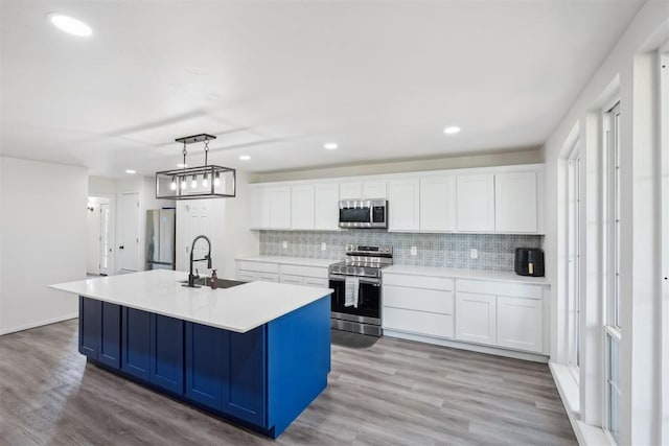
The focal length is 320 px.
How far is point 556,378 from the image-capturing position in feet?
9.53

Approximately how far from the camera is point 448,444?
7.04ft

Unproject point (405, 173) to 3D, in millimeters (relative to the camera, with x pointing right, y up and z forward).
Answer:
(947, 659, 4305)

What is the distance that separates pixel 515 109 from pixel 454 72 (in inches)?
37.6

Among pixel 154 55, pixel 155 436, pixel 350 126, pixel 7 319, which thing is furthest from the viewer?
pixel 7 319

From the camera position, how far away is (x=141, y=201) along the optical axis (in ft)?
20.9

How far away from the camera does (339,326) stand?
4395 mm

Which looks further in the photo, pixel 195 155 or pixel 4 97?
pixel 195 155

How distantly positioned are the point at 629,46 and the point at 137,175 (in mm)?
7086

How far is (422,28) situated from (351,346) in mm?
3350

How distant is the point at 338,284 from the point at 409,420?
85.8 inches

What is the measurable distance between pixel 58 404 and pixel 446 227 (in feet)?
13.8

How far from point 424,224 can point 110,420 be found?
3.68 meters

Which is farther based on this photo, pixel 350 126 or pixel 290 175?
pixel 290 175

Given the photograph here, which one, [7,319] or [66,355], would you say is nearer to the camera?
[66,355]

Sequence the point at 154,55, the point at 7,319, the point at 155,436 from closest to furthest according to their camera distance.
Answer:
the point at 154,55, the point at 155,436, the point at 7,319

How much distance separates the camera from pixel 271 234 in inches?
228

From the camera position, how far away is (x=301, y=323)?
251cm

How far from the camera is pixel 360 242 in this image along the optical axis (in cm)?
489

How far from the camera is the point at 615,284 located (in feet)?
6.35

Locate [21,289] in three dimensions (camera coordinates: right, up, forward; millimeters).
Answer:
(-4282, -915, 4387)

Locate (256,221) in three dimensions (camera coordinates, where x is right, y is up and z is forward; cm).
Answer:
(-135, 2, 556)

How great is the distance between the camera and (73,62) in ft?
5.80
